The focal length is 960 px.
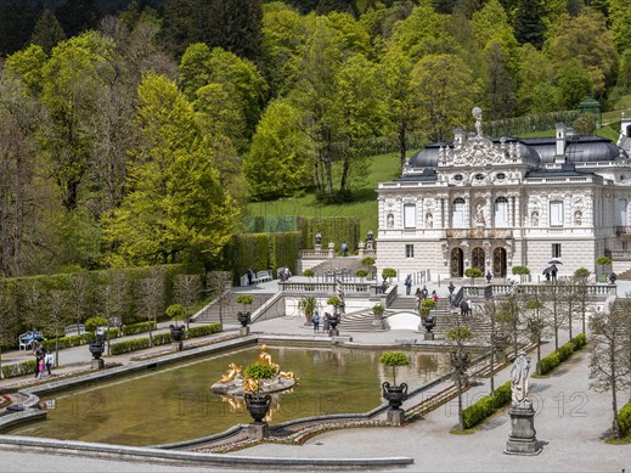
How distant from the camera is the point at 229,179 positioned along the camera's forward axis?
240 feet

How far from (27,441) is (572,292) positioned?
2926cm

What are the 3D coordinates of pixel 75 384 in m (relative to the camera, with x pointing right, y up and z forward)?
(-9.48, -5.87, 37.74)

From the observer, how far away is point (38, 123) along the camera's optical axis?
206 feet

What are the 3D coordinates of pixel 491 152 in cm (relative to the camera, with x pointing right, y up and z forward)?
(1227, 584, 6686)

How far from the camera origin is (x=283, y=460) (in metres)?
23.9

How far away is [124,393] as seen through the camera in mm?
36870

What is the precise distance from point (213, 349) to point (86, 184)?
80.1ft

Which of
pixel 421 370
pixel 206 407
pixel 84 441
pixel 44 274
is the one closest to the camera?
pixel 84 441

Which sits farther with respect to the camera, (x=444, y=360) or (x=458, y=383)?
(x=444, y=360)

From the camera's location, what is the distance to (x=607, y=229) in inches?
2683

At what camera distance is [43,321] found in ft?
156

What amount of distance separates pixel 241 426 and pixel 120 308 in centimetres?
2437

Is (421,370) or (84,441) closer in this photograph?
(84,441)

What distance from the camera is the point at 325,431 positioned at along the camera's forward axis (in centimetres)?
2910

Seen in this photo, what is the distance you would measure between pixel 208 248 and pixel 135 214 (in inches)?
206

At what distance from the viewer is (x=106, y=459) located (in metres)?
24.7

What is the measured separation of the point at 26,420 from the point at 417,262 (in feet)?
137

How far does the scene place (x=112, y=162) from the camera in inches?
2450

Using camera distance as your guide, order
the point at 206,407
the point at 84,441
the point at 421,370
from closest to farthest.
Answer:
the point at 84,441 → the point at 206,407 → the point at 421,370

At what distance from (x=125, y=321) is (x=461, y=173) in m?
26.9

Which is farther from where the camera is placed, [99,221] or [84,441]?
[99,221]

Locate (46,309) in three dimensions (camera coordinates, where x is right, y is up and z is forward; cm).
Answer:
(-1344, -365, 4767)
